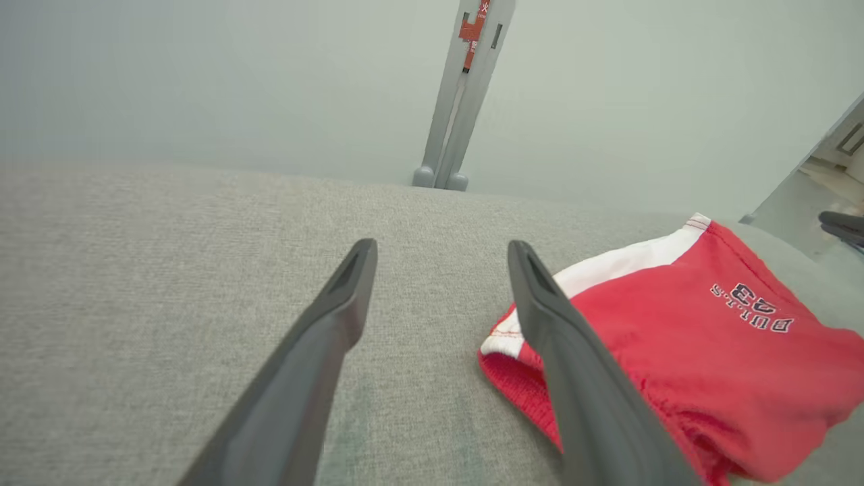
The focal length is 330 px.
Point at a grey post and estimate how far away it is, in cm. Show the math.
Location: (466, 95)
Edge pixels: (439, 86), (484, 98)
Apparent size = sqrt((484 - 439)^2 + (98 - 86)^2) = 47 px
Physical size: about 8.0 cm
Distance from the camera = focal length * physical size / apparent size = 330 * 8.0 / 47 = 56.2 cm
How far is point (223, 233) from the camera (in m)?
0.215
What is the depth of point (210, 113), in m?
0.505
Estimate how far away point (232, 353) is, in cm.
15.6
